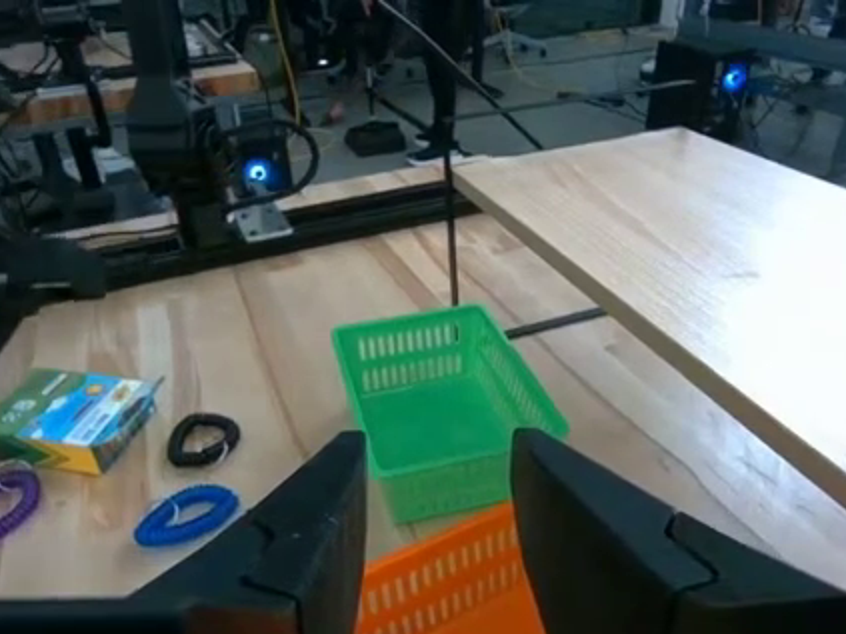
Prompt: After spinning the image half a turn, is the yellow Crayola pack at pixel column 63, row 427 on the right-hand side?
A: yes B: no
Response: A: yes

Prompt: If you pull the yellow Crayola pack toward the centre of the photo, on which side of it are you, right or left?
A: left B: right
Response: B: right

